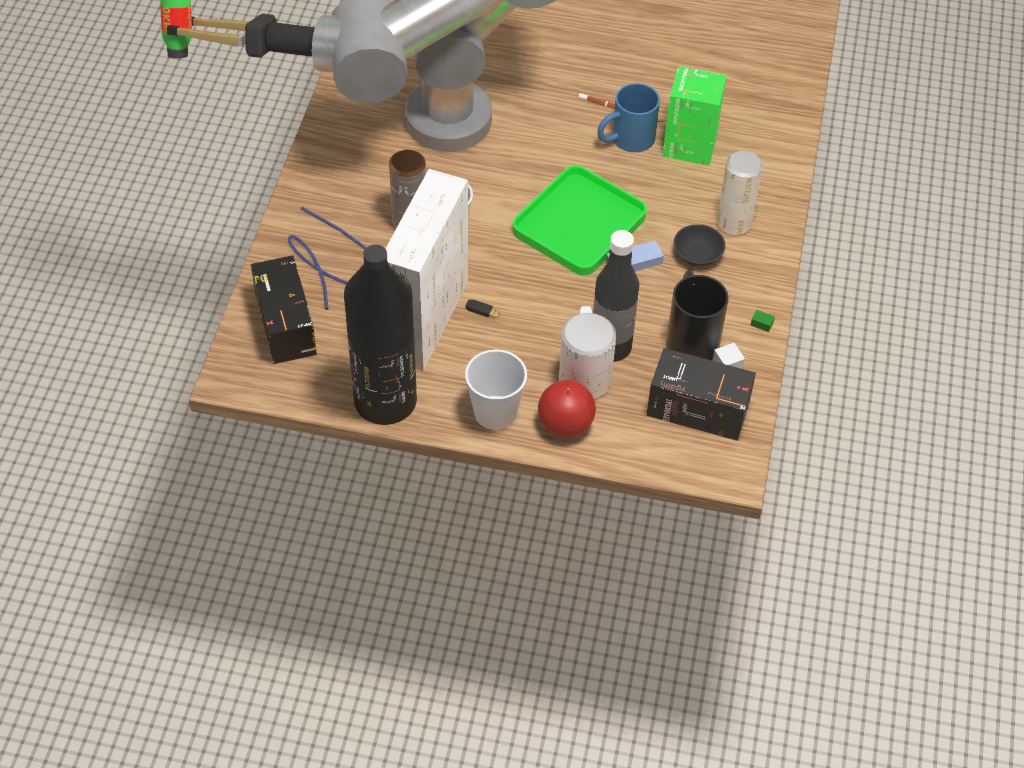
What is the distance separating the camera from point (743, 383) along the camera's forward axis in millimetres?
2346

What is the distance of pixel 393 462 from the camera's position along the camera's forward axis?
3.203 meters

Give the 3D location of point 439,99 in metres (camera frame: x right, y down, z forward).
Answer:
(-0.111, -0.435, 2.643)

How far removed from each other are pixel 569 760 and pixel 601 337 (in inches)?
33.79

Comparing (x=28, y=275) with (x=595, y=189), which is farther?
(x=28, y=275)

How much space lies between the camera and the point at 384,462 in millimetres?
3203

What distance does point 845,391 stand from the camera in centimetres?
331.9

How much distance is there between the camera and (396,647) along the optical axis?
9.767 feet

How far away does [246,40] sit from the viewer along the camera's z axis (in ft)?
8.080

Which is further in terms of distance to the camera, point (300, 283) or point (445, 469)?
point (445, 469)

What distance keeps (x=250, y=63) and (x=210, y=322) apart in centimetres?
73.0

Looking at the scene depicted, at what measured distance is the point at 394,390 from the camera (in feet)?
7.633

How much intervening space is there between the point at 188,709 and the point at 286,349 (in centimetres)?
79.5

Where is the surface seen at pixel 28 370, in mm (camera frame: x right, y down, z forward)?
(-927, -26, 3314)

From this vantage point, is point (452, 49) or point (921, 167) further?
point (921, 167)

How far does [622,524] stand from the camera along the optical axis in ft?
10.277

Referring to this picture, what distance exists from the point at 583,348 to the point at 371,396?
11.56 inches
